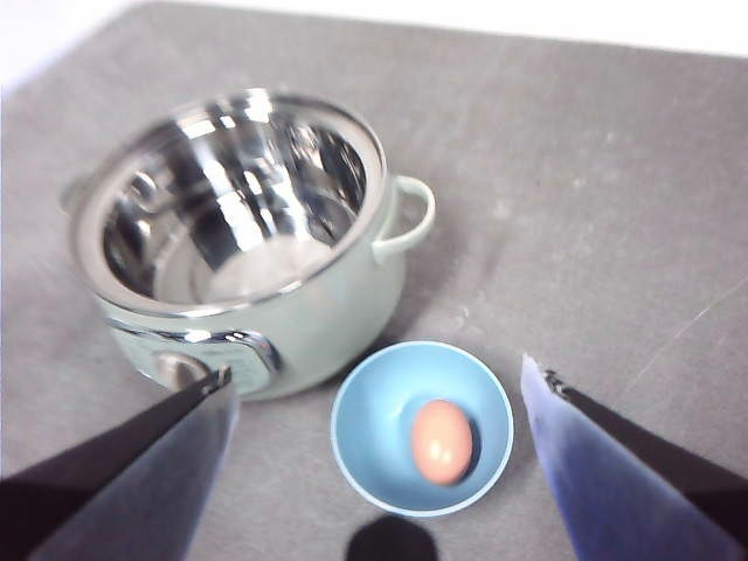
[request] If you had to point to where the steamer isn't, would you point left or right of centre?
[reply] right
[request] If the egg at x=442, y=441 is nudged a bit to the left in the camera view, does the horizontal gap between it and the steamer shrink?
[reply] yes
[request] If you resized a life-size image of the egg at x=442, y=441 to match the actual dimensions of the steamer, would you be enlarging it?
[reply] yes
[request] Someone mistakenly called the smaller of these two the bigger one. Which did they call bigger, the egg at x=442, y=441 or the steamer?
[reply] the egg
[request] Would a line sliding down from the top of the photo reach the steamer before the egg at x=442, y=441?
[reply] yes
